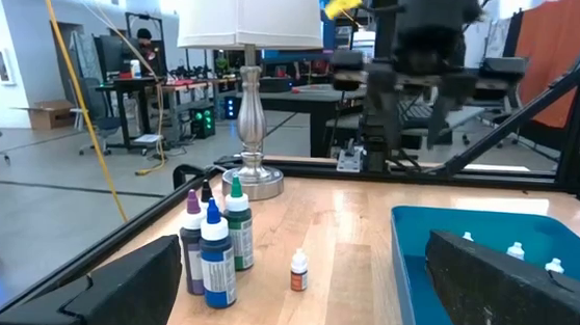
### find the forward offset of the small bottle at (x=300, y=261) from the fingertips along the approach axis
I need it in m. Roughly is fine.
0.23

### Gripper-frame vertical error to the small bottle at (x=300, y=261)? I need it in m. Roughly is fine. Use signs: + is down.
0.16

